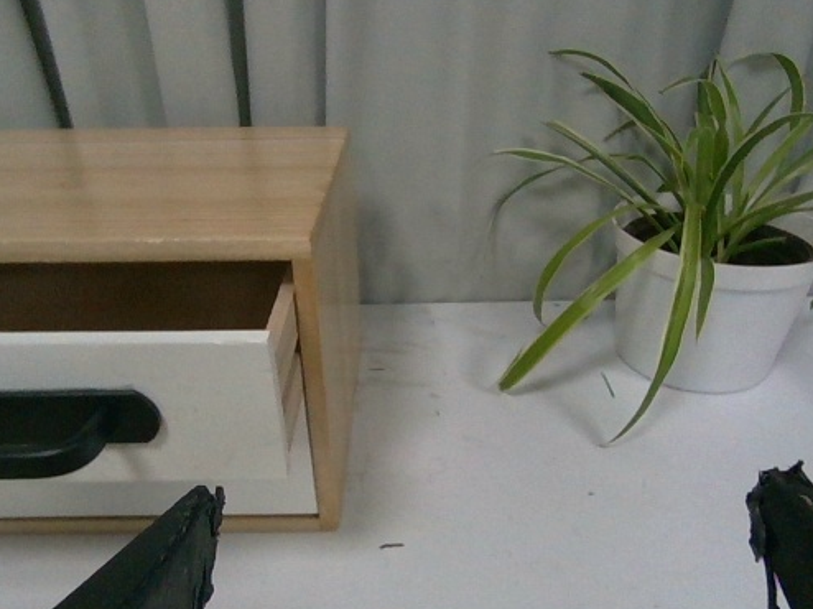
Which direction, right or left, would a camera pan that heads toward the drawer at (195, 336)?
left
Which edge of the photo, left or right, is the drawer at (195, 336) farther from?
right
